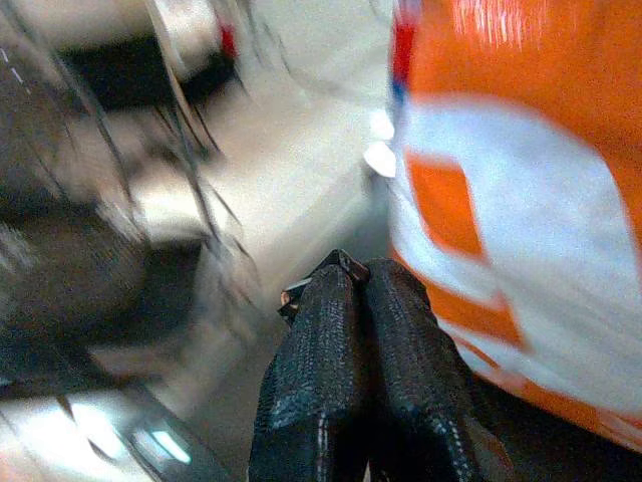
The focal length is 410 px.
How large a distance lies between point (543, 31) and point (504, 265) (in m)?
0.113

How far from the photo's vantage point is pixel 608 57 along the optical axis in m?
0.133

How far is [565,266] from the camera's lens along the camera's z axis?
0.609ft

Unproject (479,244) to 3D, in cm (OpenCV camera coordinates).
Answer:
(8.6, 0.2, 21.6)

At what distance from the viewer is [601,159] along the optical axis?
5.92 inches

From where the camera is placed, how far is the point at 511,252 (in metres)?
0.204

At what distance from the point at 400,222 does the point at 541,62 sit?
0.140m

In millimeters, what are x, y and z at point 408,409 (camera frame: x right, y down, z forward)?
(13, 24, 57)

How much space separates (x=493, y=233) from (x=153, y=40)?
0.529m

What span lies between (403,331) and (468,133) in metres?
0.149

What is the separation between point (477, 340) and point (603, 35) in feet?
0.616

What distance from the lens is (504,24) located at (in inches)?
6.09

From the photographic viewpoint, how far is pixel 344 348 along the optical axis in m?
0.064

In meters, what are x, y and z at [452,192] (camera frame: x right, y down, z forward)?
(0.071, -0.026, 0.216)

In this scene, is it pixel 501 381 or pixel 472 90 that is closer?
pixel 472 90

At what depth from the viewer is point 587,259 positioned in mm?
176

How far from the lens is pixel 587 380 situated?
0.723 ft

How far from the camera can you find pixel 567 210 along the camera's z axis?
0.562ft

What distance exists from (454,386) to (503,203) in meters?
0.154

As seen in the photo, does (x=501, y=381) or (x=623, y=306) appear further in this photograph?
(x=501, y=381)

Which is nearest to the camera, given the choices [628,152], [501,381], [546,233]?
[628,152]

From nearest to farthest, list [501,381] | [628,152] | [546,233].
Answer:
[628,152]
[546,233]
[501,381]

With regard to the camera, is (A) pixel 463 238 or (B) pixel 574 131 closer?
(B) pixel 574 131
